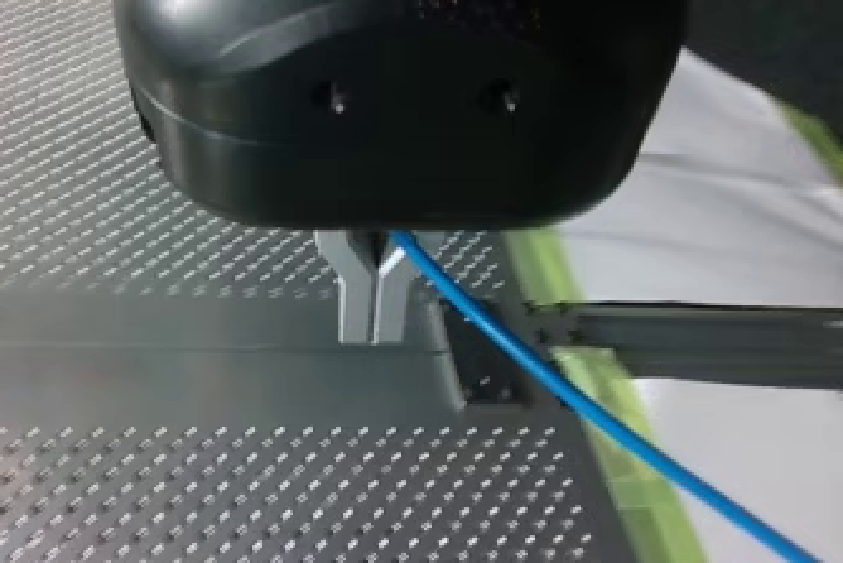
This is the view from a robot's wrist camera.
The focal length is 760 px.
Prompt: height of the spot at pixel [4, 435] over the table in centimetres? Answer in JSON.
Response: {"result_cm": 0.0}

